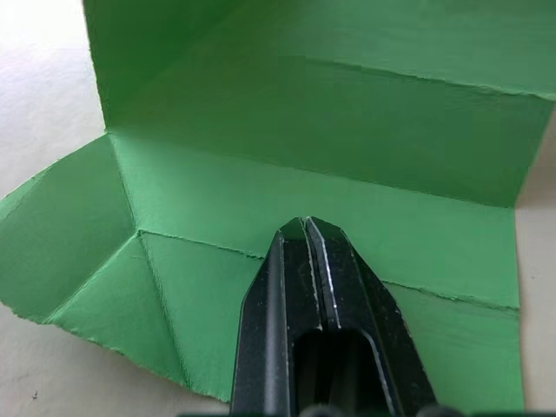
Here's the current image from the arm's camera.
Input: Depth estimate for pixel (160, 148), please.
Output: roughly 0.116 m
Input: From pixel (68, 218), how far is pixel (14, 391)?
Output: roughly 0.045 m
Input: Is it more than 0.2 m from the camera to pixel (52, 261)?
Output: no
Input: I'm wondering how far pixel (447, 187) is from pixel (52, 261).
Output: roughly 0.116 m
Input: Is the separation between pixel (447, 187) and the camera under 0.08 m?
Output: no
Input: So how far away from us is pixel (60, 187) in this picture?
Output: roughly 0.100 m
